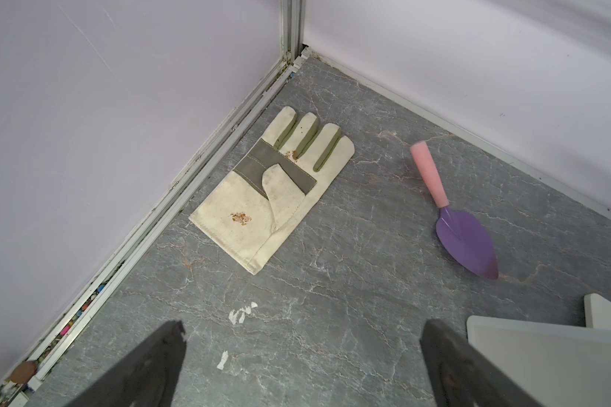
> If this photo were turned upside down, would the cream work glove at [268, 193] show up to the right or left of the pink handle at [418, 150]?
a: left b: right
b
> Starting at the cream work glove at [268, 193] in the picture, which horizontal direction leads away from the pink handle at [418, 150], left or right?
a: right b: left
b
